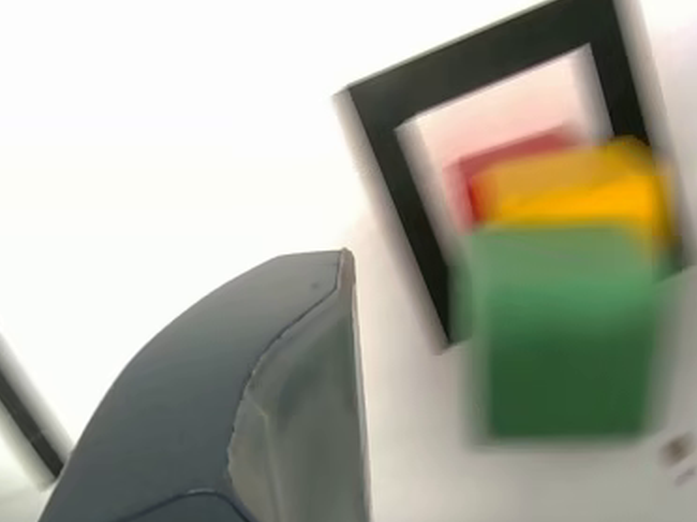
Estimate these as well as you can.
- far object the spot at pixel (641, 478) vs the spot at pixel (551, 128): The spot at pixel (641, 478).
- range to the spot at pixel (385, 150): 26.1 cm.
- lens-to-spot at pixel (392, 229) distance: 27.1 cm.
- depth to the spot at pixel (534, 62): 24.8 cm.
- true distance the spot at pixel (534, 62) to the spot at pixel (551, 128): 2.3 cm.
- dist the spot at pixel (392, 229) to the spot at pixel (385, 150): 2.9 cm.
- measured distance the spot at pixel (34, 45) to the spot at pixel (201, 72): 5.9 cm.
